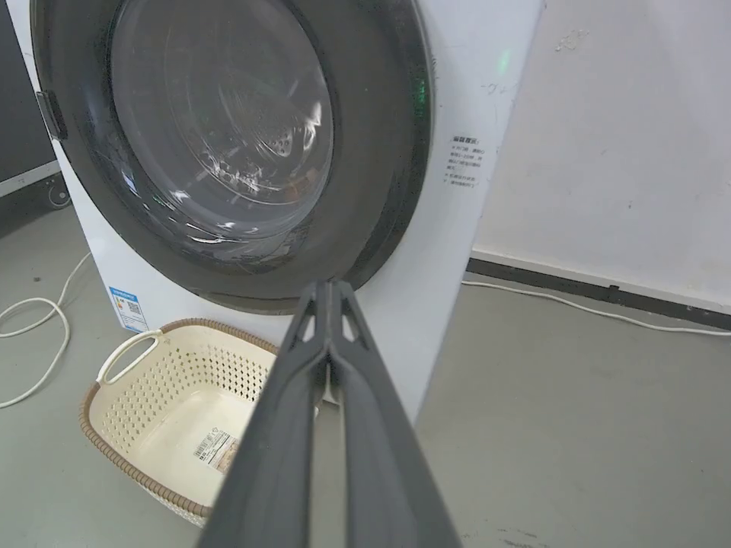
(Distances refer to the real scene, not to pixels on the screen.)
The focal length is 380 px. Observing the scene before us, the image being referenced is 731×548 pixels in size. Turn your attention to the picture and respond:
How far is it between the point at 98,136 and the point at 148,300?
11.88 inches

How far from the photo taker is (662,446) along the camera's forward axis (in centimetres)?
67.6

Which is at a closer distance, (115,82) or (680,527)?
(115,82)

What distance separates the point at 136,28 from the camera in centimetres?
39.0

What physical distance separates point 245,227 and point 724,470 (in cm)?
86.3

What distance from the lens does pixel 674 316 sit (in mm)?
949

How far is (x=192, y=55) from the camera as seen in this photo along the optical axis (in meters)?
0.404

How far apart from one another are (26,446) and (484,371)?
830 mm

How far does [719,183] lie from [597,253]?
25.1 centimetres

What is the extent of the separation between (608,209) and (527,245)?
0.179m

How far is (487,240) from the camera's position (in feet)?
3.252

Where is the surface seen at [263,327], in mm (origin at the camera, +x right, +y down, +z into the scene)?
(-161, 85, 577)

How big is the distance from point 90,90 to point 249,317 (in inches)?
14.63

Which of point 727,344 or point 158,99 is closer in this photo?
point 158,99

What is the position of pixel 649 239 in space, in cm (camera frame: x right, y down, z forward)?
(62.6, -7.7, 88.3)

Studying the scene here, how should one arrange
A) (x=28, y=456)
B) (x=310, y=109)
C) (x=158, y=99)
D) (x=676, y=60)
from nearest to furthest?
(x=310, y=109), (x=158, y=99), (x=28, y=456), (x=676, y=60)

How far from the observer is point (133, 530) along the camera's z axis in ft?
1.536

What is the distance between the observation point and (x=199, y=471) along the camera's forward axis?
0.541 metres

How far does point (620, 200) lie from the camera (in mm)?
855

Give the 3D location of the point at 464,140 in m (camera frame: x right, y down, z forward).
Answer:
(0.089, -0.122, 0.350)

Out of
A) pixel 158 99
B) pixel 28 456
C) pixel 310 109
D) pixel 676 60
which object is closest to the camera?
pixel 310 109

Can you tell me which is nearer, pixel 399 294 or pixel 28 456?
pixel 399 294

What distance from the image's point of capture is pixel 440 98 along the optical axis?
33.6 centimetres
